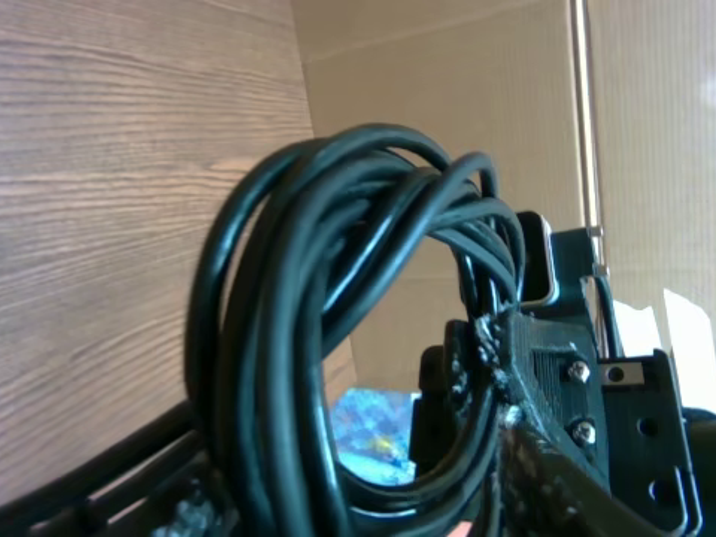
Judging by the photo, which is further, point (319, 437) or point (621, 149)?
point (621, 149)

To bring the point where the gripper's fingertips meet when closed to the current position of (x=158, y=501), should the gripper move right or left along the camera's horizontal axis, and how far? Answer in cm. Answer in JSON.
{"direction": "left", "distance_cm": 3.2}

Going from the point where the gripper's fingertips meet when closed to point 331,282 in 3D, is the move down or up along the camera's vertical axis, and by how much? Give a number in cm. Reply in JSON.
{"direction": "up", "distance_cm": 3.1}

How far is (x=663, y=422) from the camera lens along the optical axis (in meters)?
0.161

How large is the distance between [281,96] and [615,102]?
0.493 meters

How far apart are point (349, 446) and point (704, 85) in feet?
2.840

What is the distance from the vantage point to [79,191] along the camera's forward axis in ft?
1.604

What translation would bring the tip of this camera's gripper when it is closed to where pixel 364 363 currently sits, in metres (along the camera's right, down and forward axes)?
(0.008, 0.146, 0.828)

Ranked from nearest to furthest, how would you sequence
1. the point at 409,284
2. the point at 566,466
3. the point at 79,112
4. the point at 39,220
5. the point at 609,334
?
1. the point at 566,466
2. the point at 609,334
3. the point at 39,220
4. the point at 79,112
5. the point at 409,284

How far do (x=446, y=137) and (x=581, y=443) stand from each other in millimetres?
652

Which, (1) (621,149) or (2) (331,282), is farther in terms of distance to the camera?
(1) (621,149)

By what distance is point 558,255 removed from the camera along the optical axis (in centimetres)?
20.9

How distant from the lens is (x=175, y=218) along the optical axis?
23.02 inches

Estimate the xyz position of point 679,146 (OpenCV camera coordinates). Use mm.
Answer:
(427, -162, 607)

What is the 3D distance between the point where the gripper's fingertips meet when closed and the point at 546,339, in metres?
0.074

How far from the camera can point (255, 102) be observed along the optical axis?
71.9 cm

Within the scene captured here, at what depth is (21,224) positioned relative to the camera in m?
0.442

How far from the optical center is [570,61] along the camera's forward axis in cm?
64.4

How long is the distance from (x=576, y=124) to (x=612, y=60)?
0.091 meters

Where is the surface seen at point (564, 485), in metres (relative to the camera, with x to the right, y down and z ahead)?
(0.029, 0.030, 0.065)

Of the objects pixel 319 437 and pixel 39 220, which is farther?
pixel 39 220

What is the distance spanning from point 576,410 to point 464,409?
0.060 m

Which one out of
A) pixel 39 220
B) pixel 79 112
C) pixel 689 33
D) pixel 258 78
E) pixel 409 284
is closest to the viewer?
pixel 39 220

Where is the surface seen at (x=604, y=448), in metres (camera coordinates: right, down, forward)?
(0.083, 0.061, 0.156)

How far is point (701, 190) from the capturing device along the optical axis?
1.989 ft

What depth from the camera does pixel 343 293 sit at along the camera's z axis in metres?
0.085

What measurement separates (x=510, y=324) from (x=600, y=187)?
0.633m
